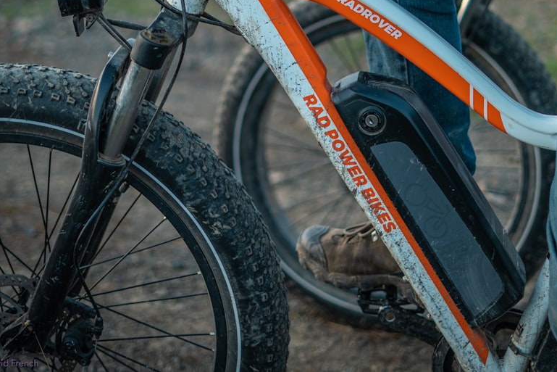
Depth of the front fork seen at [96, 187] from the viewer? 1.48 metres
How long is it, the black battery pack? 0.38 metres
How much jaw opening does the black battery pack require? 0.11 metres
What gripper opening do I need for the brown leather boot? 0.11 metres
